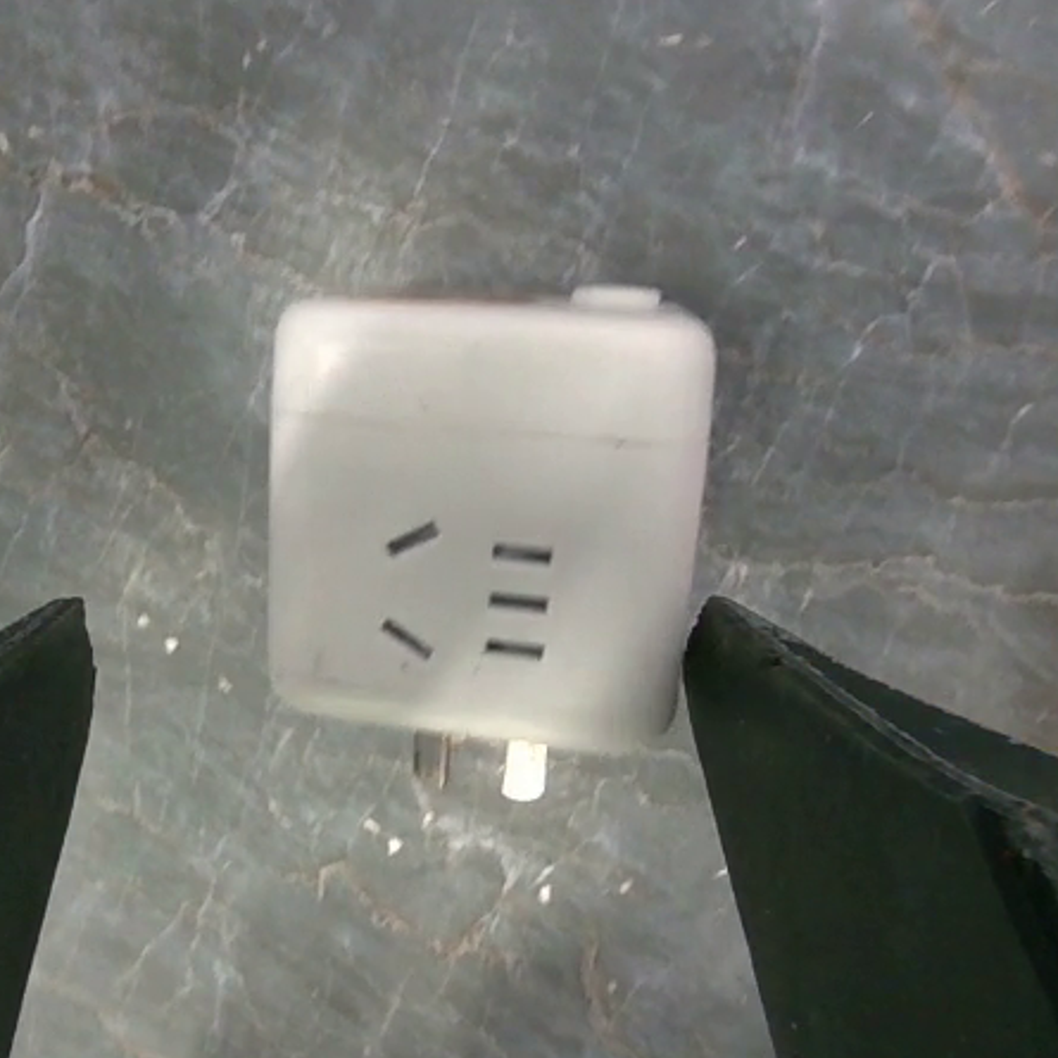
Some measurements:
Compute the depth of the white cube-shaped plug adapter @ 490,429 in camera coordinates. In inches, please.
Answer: approx. 5.0in
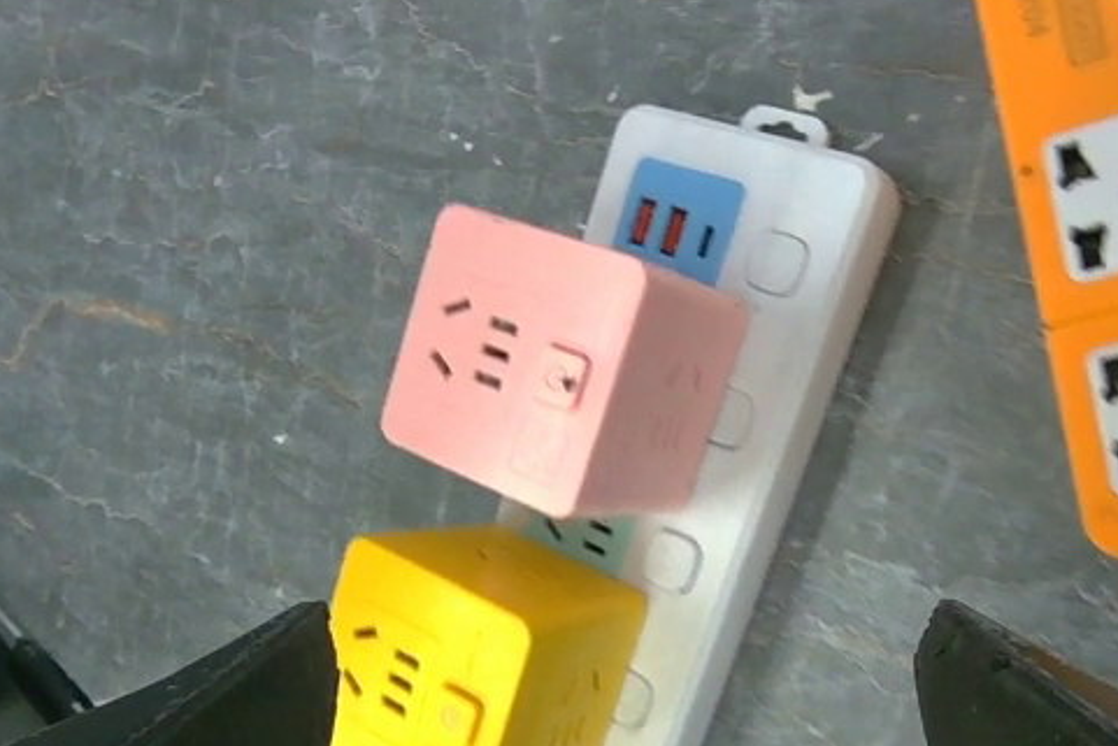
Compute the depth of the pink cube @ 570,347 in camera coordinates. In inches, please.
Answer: approx. 8.6in
